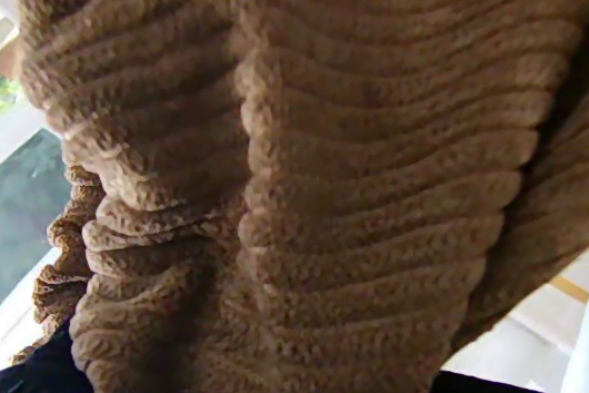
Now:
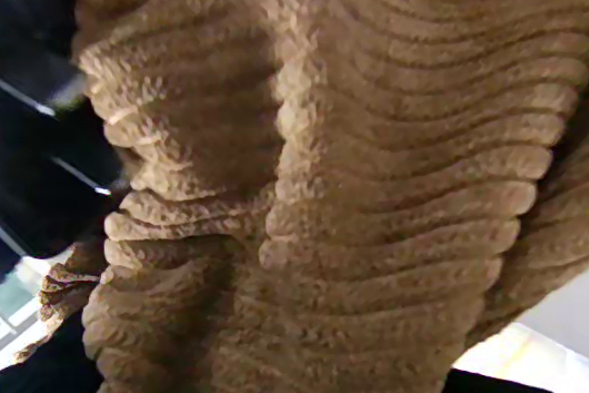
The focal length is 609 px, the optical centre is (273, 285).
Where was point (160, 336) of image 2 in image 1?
moved
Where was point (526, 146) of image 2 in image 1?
moved
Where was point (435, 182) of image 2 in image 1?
moved
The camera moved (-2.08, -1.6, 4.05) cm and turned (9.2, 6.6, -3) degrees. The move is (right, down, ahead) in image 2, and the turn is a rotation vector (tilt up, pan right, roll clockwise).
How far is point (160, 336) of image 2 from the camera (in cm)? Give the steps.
Same point in image 1: it moved, so can't triangulate
Estimated depth ≈ 7.4 cm
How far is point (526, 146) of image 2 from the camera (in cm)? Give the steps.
Same point in image 1: it moved, so can't triangulate
Estimated depth ≈ 7.1 cm
